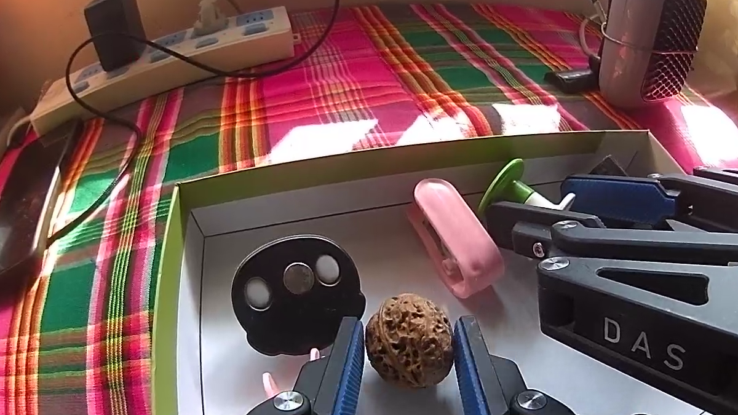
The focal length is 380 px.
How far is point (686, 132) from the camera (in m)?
0.262
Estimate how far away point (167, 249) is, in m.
0.114
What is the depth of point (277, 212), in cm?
15.6
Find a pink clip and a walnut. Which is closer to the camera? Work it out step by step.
Pink clip: pixel (467, 259), depth ≈ 13.5 cm
Walnut: pixel (408, 336), depth ≈ 11.0 cm
Comparison: 11.0 < 13.5
Closer to the camera: walnut
